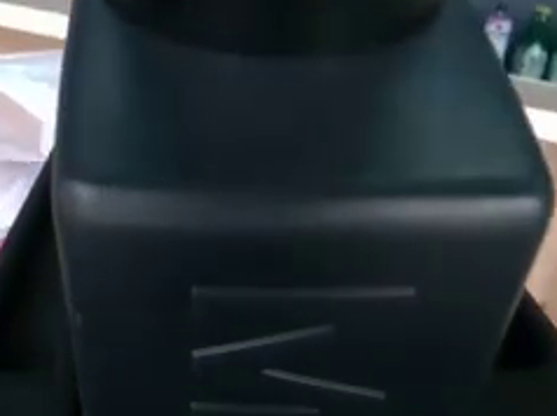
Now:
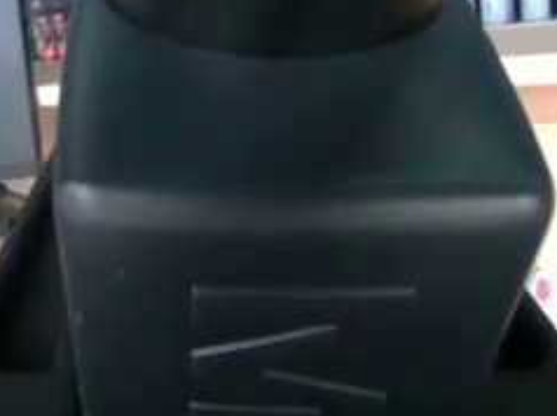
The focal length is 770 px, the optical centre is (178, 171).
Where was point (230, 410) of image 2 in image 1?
on the gripper
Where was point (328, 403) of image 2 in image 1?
on the gripper
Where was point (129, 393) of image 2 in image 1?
on the gripper
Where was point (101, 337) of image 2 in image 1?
on the gripper
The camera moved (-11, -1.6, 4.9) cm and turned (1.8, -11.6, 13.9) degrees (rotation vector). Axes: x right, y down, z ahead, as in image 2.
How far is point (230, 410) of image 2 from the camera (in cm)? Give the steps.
Same point in image 1: it moves with the camera, so can't triangulate
Estimated depth ≈ 6.7 cm
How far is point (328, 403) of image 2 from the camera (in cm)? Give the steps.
Same point in image 1: it moves with the camera, so can't triangulate
Estimated depth ≈ 6.7 cm
